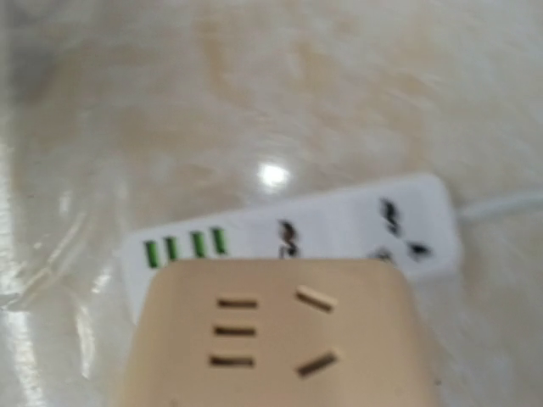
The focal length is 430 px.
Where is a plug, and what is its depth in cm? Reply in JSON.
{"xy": [234, 332], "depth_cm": 7.7}
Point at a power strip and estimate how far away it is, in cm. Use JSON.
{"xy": [399, 220], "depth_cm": 20.0}
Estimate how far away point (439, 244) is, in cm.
19.9
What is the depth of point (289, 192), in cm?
22.9
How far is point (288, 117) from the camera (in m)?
0.234
